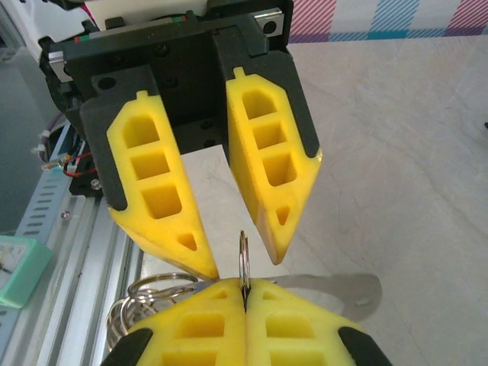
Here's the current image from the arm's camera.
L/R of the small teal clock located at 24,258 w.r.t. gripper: left
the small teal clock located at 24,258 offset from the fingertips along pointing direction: 15.6 cm
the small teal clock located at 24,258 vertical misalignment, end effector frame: 11.9 cm down
